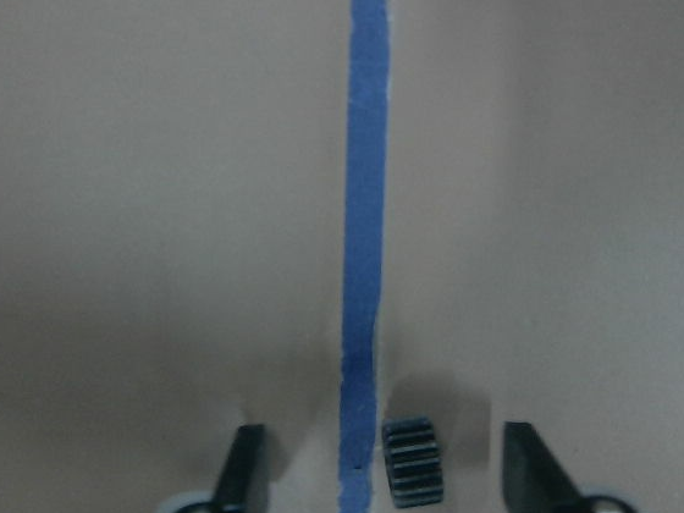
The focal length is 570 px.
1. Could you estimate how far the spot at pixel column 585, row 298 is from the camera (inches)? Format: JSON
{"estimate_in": 6.0}
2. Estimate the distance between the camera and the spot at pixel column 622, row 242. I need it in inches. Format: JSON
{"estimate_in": 5.9}
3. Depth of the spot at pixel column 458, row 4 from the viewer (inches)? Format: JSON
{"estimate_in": 5.4}
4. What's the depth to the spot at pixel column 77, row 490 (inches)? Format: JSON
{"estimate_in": 6.0}
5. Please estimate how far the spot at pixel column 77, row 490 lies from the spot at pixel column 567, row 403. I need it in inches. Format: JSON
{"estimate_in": 5.3}
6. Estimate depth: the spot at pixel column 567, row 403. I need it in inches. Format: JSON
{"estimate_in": 6.1}
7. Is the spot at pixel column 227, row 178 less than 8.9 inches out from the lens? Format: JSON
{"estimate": true}
